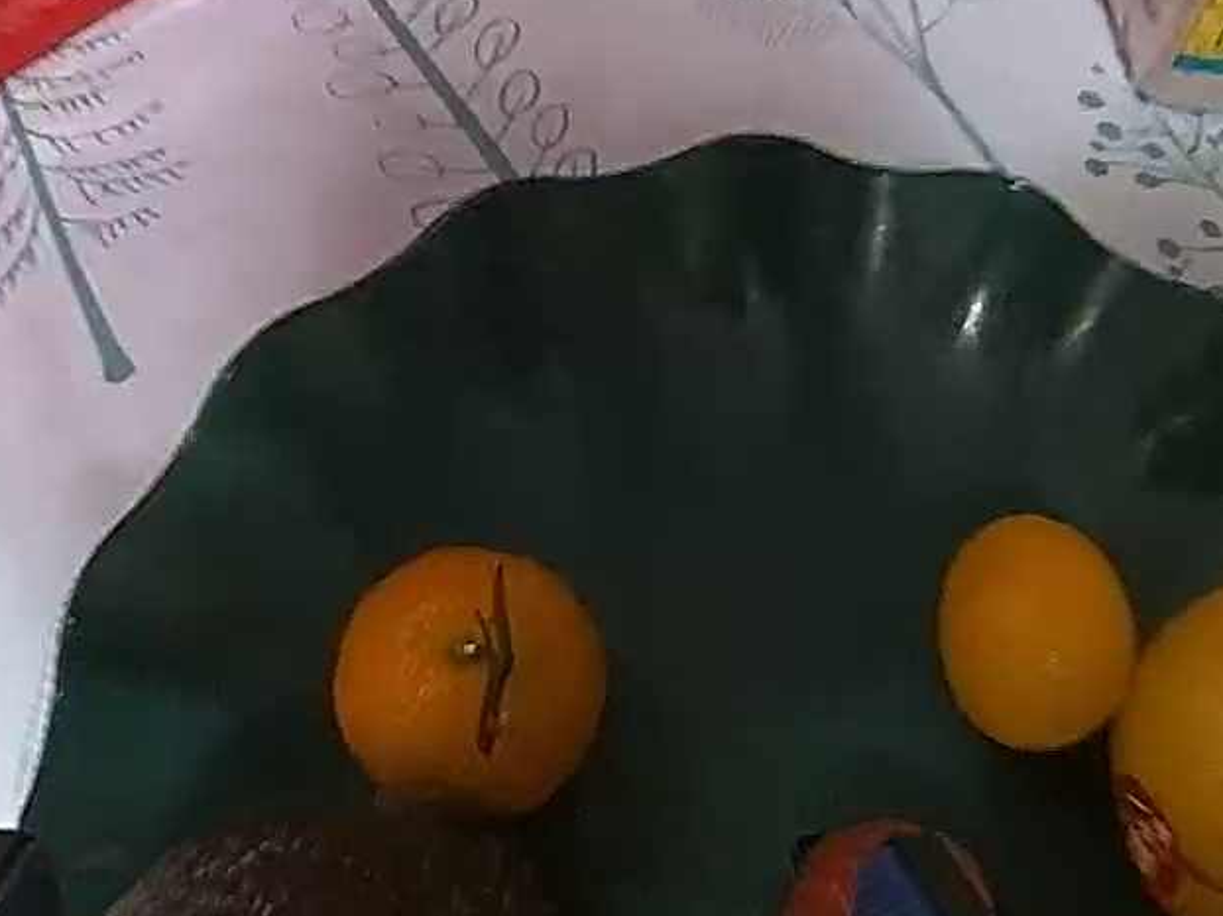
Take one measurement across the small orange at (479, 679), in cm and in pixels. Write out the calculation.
Real size ≈ 3.7 cm
Edge pixels: (337, 656), (602, 700)
Apparent size = √((602 − 337)² + (700 − 656)²) = 269 px
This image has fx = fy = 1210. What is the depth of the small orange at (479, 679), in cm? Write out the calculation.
Depth = focal length × real size ÷ apparent size = 1210 × 3.7 ÷ 269 = 16.6 cm
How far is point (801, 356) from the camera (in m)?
0.200
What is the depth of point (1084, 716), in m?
0.160
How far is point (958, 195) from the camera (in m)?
0.190
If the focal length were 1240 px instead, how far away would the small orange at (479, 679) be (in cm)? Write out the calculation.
Depth = focal length × real size ÷ apparent size = 1240 × 3.7 ÷ 269 = 17.1 cm
